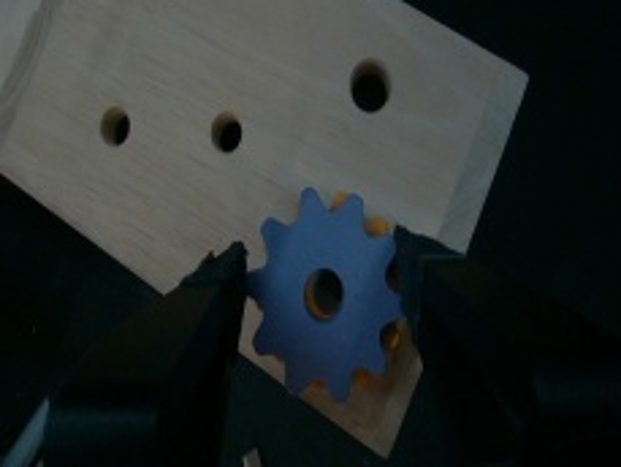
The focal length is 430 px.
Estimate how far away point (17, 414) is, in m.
0.313
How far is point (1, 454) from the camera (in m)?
0.313
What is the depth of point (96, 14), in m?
0.190
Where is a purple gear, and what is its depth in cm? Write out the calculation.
Location: (321, 240)
Opposite edges: (249, 281), (399, 307)
Size in pixels = sqrt((399 - 249)^2 + (307 - 281)^2) = 152 px
Physical size: about 4.9 cm
Distance from the camera = focal length * physical size / size in pixels = 430 * 4.9 / 152 = 13.9 cm
